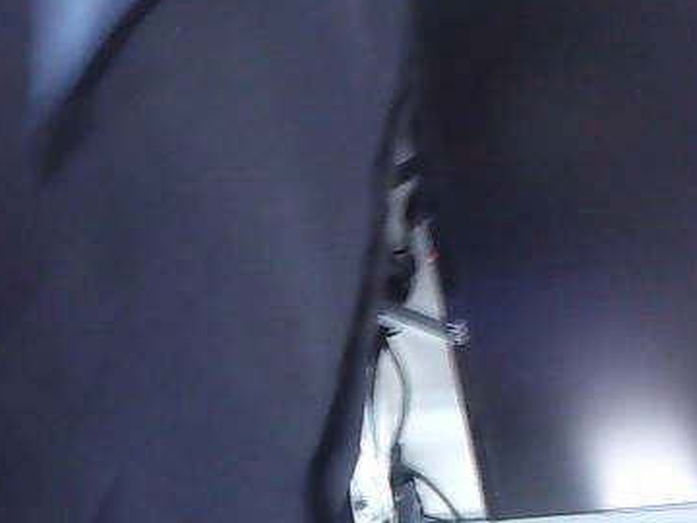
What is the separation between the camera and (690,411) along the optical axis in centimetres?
64.9

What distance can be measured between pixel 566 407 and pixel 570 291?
12.0 centimetres

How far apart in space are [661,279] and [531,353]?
4.01 inches

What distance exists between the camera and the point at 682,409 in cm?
64.8

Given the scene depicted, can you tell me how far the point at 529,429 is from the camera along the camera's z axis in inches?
26.34

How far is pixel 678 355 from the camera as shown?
60.9 cm

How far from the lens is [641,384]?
631mm

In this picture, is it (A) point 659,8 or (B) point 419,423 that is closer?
(A) point 659,8

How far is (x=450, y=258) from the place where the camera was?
556 millimetres

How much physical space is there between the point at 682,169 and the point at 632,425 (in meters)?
0.238

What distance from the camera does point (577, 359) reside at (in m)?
0.615

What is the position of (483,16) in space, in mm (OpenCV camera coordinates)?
(68, -124, 450)

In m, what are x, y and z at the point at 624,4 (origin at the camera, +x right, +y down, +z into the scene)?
(0.136, -0.127, 0.442)

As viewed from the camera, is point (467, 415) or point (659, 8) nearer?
point (659, 8)

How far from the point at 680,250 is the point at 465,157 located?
15.3 cm

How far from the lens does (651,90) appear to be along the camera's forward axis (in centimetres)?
47.1

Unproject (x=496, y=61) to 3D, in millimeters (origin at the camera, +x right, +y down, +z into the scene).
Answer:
(78, -105, 465)

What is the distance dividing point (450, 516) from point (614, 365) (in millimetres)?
374

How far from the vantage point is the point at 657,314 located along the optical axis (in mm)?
583

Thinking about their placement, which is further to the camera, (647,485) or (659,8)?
(647,485)

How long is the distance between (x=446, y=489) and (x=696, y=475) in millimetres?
273
